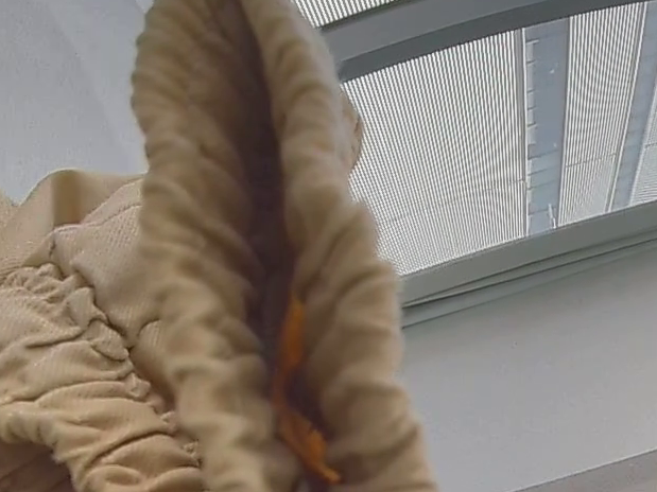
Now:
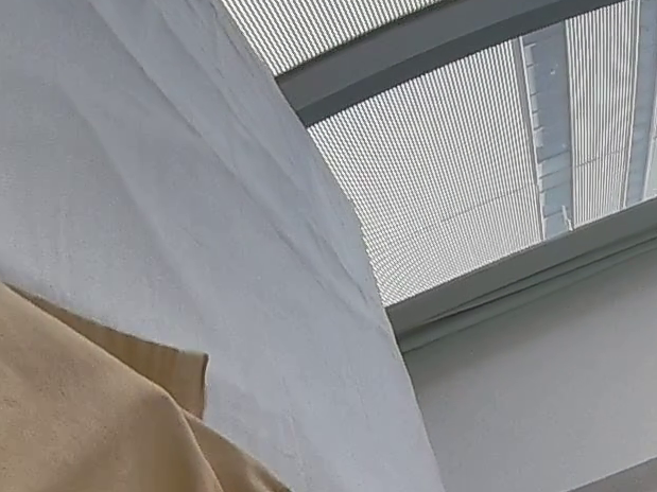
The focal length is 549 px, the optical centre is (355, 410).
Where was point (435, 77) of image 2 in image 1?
[434, 61]
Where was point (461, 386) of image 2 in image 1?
[428, 375]
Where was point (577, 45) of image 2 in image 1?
[580, 44]
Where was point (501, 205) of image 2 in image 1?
[487, 197]
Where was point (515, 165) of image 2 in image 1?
[505, 159]
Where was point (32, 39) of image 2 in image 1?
out of view
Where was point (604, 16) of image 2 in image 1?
[609, 17]
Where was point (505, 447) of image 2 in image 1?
[470, 440]
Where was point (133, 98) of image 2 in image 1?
[125, 36]
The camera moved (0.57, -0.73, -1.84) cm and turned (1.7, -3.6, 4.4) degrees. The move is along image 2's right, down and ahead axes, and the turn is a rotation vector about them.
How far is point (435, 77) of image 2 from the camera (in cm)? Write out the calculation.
In image 1: (434, 61)
Lens distortion: too large to triangulate
Depth ~ 130.0 cm
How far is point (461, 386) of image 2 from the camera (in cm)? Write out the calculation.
In image 1: (428, 375)
Lens distortion: small
With the camera's turn undone = (428, 375) rotated by (-1.7, 3.6, -4.4) degrees = (461, 384)
Parallax in y = 384 - 386 = -2 px, too small to triangulate
Depth ~ 206.4 cm
